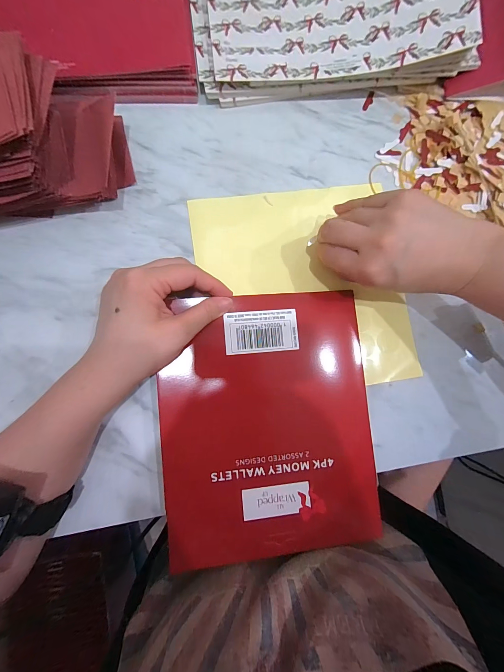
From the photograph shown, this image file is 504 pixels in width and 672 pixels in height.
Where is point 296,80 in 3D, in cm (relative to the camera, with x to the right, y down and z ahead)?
(4.7, -26.7, 28.8)

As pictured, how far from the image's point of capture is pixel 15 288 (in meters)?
0.257

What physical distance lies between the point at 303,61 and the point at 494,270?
276 mm

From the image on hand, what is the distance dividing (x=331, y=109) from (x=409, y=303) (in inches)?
9.26

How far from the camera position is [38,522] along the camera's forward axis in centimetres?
20.1

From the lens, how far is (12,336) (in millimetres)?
256

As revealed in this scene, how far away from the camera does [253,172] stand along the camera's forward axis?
0.965ft

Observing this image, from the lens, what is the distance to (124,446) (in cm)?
25.2

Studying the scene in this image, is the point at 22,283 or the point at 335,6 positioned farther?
the point at 335,6

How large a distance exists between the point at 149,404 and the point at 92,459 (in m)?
0.067

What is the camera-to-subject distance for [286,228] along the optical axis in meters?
0.290

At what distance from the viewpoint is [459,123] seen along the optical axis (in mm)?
303

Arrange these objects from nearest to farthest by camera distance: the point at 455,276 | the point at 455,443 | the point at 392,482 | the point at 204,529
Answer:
the point at 455,276, the point at 204,529, the point at 455,443, the point at 392,482

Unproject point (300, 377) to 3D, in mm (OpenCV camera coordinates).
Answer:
(46, 40, 264)

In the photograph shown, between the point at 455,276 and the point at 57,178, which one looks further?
the point at 57,178

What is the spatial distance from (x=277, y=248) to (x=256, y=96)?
16.8 cm

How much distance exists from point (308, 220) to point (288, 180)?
0.170ft

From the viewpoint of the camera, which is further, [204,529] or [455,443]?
[455,443]

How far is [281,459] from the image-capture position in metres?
0.253

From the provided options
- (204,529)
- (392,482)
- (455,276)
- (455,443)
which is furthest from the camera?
(392,482)

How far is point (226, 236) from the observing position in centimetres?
28.2

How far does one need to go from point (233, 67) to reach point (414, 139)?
21.1cm

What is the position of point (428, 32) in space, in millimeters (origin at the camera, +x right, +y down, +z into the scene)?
(175, -300, 272)
